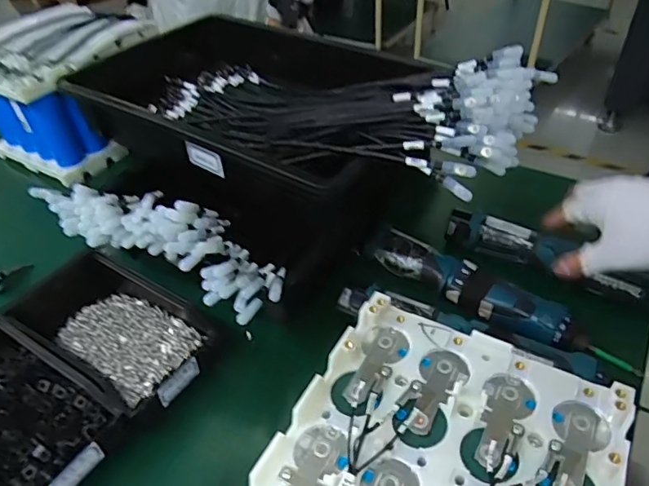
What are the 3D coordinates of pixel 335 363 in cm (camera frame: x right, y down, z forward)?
(0.7, 7.7, 32.7)

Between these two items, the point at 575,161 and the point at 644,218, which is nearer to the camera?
the point at 644,218

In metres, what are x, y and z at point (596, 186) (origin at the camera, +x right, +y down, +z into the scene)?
(0.254, -0.053, 0.468)

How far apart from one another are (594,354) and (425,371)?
0.771ft

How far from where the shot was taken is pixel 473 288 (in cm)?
53.2

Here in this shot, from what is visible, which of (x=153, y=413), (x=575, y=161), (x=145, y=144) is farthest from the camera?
(x=575, y=161)

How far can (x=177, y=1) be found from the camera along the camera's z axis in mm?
1051

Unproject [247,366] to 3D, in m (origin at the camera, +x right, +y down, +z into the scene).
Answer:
(-0.078, 0.126, 0.524)

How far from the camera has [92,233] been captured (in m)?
0.502

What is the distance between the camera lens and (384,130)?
512 millimetres

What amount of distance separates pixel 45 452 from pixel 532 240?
0.509m

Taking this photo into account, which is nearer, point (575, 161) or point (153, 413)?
point (153, 413)

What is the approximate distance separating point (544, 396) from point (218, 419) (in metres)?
0.288

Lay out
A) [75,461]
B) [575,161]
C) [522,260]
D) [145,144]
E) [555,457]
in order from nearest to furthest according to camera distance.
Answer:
[555,457] → [75,461] → [522,260] → [145,144] → [575,161]

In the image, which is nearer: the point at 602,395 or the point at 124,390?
the point at 602,395

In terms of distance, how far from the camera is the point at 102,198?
0.523 meters

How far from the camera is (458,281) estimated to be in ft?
1.747

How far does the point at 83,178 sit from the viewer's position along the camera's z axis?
2.502ft

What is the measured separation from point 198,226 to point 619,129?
2.441 meters

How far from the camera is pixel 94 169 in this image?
30.31 inches

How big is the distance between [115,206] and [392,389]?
0.347 meters

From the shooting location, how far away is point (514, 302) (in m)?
0.513

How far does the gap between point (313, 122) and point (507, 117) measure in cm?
20.3
